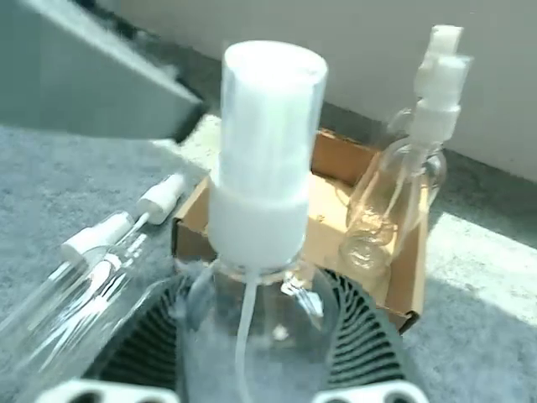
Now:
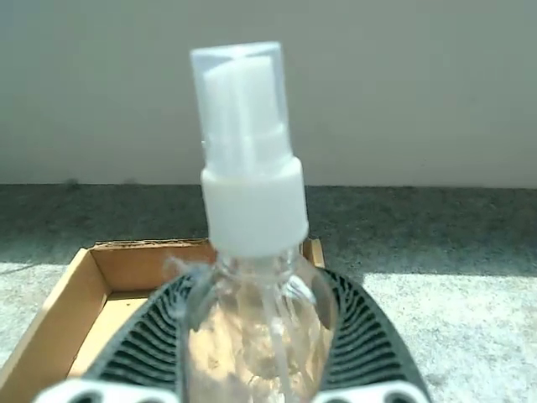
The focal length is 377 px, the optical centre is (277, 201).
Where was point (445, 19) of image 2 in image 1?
out of view
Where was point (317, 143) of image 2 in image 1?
hidden
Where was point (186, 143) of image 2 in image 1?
[336, 64]
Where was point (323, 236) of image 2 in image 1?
hidden
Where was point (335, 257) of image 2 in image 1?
hidden
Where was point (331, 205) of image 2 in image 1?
hidden
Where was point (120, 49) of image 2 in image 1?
out of view
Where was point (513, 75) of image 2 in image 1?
out of view
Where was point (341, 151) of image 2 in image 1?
[459, 118]
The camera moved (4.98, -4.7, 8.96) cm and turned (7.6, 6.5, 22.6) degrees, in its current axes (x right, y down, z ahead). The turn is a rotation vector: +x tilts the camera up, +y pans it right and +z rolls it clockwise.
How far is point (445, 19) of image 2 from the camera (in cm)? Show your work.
Match in image 1: out of view, so can't triangulate
Depth ≈ 27.9 cm
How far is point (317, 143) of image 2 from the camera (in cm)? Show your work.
Match in image 1: hidden, so can't triangulate
Depth ≈ 34.3 cm
